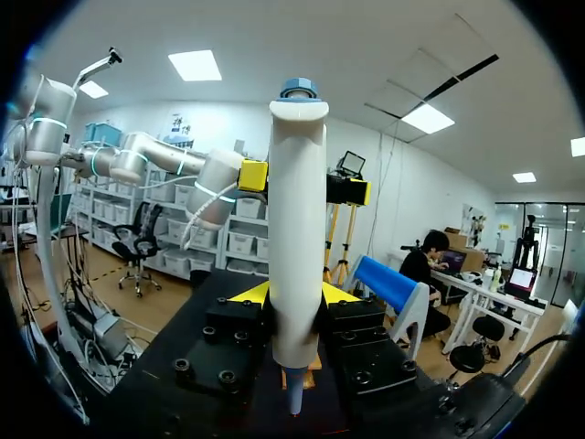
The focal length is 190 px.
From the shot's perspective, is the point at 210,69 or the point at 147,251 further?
the point at 210,69

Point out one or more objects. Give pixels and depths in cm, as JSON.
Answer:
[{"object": "white pipette", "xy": [297, 230], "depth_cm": 7.7}]

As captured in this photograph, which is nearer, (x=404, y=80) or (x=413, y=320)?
(x=413, y=320)

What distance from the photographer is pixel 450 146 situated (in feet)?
7.78

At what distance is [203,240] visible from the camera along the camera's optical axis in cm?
196.1

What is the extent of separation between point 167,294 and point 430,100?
3655 millimetres

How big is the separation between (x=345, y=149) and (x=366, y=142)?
40.7 centimetres

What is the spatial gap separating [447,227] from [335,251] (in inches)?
98.92

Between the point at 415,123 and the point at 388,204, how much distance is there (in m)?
1.33

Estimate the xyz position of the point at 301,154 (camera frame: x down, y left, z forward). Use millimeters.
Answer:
(-23, -2, 73)

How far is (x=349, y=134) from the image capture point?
2.71 m

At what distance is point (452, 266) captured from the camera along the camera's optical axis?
5.066ft

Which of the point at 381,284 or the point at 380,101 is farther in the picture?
the point at 380,101

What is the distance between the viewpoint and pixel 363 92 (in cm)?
187.6

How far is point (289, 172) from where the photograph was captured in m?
0.07

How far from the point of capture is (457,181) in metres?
3.02

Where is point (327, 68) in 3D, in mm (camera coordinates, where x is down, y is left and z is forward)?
(-1520, -327, 1581)

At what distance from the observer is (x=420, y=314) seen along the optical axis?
0.28m
